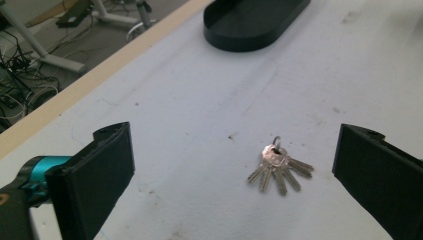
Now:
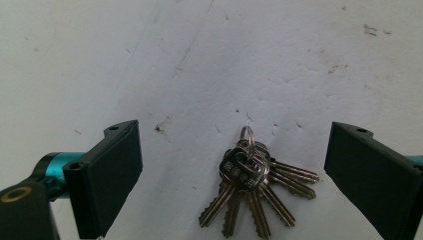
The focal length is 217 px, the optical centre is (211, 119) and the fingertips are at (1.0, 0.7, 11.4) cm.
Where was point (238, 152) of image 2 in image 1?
[272, 147]
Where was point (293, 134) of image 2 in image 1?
[300, 148]
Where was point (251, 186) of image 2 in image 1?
[278, 163]
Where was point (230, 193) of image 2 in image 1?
[266, 166]
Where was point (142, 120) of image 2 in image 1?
[222, 132]
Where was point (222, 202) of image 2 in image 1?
[261, 170]
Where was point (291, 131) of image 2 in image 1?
[299, 146]
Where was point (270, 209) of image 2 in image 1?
[287, 181]
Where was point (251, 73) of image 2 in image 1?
[279, 120]
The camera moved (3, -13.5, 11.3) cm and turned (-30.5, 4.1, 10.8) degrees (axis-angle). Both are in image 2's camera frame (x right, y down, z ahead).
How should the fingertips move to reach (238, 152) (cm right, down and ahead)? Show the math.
In image 1: (272, 147)
Lens distortion: small
With the camera's turn undone = (272, 147) rotated by (30.5, -4.1, -10.8) degrees = (253, 16)
Disparity in y = 16 - 152 = -136 px
Pixels from centre = 16 - 119 = -103 px
Depth = (focal length * move down - pixels from centre * move ahead) / disparity = (217 * (-13.5) - (-103) * 11.3) / (-136) = (-2929.5 - (-1163.9)) / (-136) = -1765.6 / (-136) = 13.0 cm
Right of the camera = (x - centre x) * depth / focal length = (238 - 211) * 13.0 / 217 = 1.6 cm
Down from the camera = (y - centre y) * depth / focal length = (152 - 119) * 13.0 / 217 = 2.0 cm
Offset = (right, down, depth) - fingertips = (1.6, 2.0, 13.0) - (1.0, 0.7, 11.4) = (0.6, 1.3, 1.6) cm
Is that point where the fingertips would close? maybe
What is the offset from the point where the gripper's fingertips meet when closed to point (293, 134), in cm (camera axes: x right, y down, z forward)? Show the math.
In image 1: (300, 148)
Lens distortion: small
With the camera's turn undone = (300, 148) rotated by (30.5, -4.1, -10.8) degrees = (282, 11)
Disparity in y = 11 - 134 = -123 px
Pixels from centre = 11 - 119 = -108 px
Depth = (focal length * move down - pixels from centre * move ahead) / disparity = (217 * (-13.5) - (-108) * 11.3) / (-123) = (-2929.5 - (-1220.4)) / (-123) = -1709.1 / (-123) = 13.9 cm
Right of the camera = (x - centre x) * depth / focal length = (293 - 211) * 13.9 / 217 = 5.3 cm
Down from the camera = (y - centre y) * depth / focal length = (134 - 119) * 13.9 / 217 = 1.0 cm
Offset = (right, down, depth) - fingertips = (5.3, 1.0, 13.9) - (1.0, 0.7, 11.4) = (4.3, 0.3, 2.5) cm
Is that point where the fingertips would close? no
